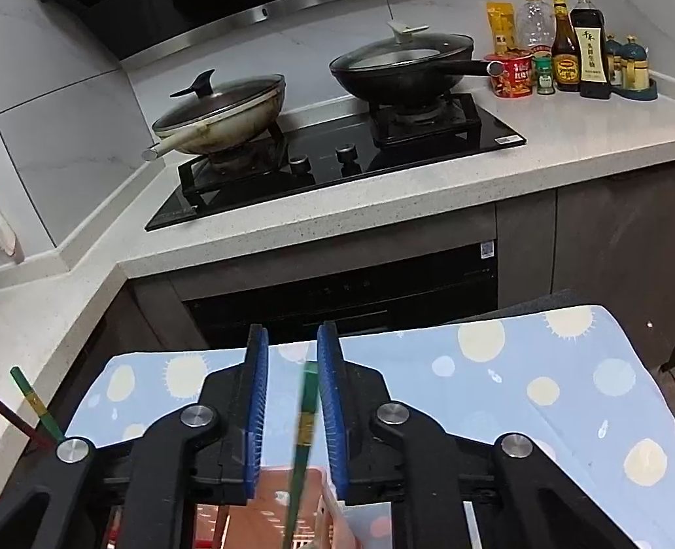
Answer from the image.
With the spot at 232,306 set to zero depth, the spot at 375,111 sits at 17.1 centimetres.
Looking through the camera, the spot at 305,222 is about 62.6 centimetres away.
The spot at 5,163 sits 55.3 centimetres from the camera.
From the viewpoint of this photo, the spot at 131,95 is 100.8 centimetres away.
Seen from the camera, the spot at 16,16 lies at a depth of 52.1 centimetres.
